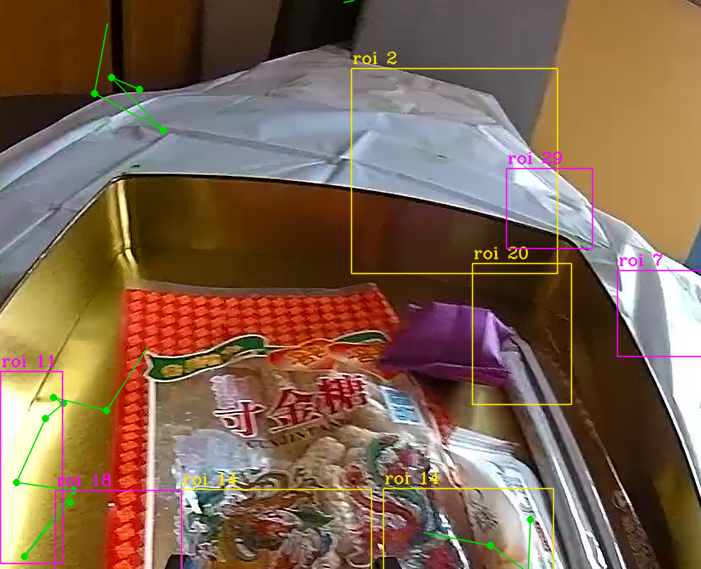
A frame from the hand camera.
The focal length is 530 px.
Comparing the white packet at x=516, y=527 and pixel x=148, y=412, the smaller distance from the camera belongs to the white packet at x=516, y=527.
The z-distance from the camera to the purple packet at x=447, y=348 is 23 centimetres.
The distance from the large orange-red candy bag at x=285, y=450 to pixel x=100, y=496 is 8 centimetres.
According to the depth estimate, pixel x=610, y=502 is 18 centimetres from the camera.
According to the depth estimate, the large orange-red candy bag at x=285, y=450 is 19 centimetres from the camera.
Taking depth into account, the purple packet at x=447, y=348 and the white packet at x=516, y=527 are 9 centimetres apart.
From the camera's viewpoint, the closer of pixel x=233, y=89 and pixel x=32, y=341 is pixel x=32, y=341.
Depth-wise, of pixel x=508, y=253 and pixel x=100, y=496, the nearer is pixel x=100, y=496.
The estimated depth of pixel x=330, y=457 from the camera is 19 centimetres.
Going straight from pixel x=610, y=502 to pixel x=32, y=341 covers 25 centimetres.
